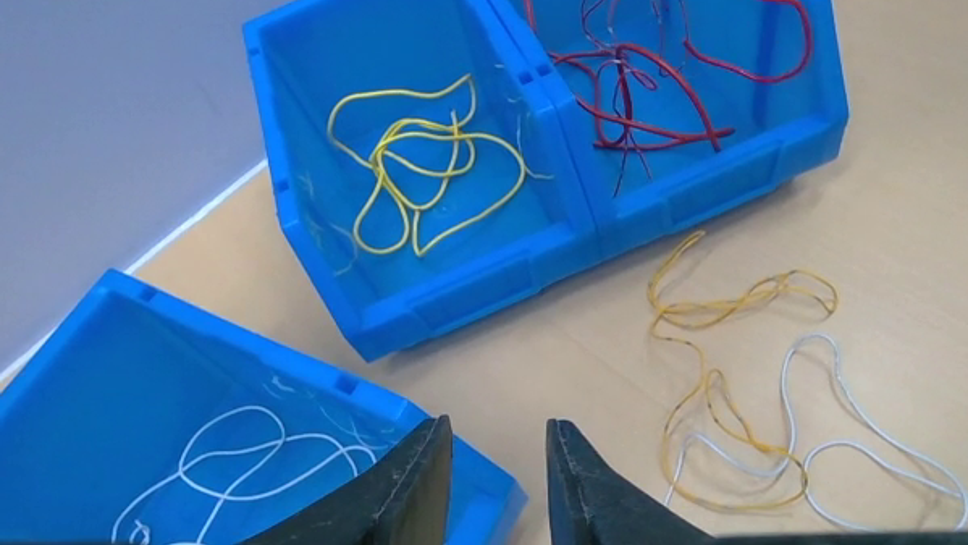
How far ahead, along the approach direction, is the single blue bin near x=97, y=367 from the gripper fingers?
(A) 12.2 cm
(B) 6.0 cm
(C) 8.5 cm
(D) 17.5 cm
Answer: (A)
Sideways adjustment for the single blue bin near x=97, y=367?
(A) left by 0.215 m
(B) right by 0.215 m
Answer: (A)
